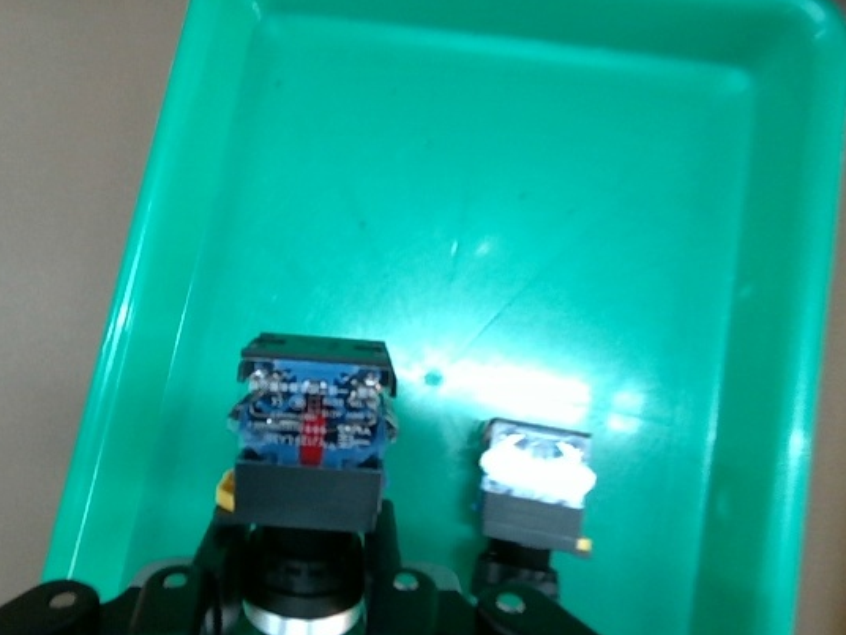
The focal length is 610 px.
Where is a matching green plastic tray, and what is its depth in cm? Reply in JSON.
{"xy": [551, 177], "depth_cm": 24.6}
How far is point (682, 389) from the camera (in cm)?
22.8
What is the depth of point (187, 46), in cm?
24.4
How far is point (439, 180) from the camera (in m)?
0.251
